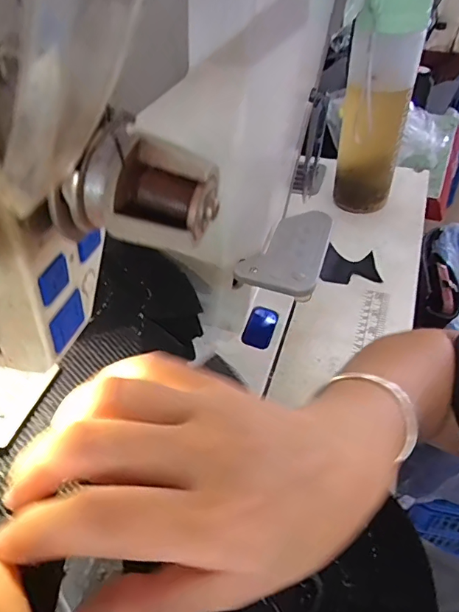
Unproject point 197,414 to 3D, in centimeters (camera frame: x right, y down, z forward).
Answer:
(-1.1, 3.9, 16.6)

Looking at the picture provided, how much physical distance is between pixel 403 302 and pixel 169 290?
0.262 meters

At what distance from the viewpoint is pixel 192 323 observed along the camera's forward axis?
36.8 centimetres

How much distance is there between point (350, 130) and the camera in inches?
20.73

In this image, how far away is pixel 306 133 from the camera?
1.415ft

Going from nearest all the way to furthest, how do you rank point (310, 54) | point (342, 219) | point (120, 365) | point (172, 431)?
point (172, 431), point (120, 365), point (310, 54), point (342, 219)

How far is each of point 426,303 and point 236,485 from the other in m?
0.449

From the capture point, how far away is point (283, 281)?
0.389 metres

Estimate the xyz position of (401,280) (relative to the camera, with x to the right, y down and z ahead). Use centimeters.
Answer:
(18.7, -2.8, 51.7)

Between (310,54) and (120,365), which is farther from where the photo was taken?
(310,54)

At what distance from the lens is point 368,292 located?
0.507 m

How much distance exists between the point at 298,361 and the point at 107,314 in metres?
0.189

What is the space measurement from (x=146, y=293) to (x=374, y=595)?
258 mm

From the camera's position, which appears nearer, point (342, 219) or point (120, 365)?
point (120, 365)

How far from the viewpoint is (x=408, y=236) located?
0.566 m

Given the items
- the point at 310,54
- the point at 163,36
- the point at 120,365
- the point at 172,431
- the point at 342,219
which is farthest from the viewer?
the point at 342,219

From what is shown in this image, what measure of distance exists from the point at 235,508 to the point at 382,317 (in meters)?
0.369

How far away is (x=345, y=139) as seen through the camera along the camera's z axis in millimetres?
539

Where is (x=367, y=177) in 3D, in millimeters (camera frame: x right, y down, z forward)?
(163, -152, 563)

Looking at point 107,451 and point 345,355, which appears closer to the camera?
point 107,451

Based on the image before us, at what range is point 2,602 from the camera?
0.434 ft

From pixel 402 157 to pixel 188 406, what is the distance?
2.146 ft

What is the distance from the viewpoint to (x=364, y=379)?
262 mm
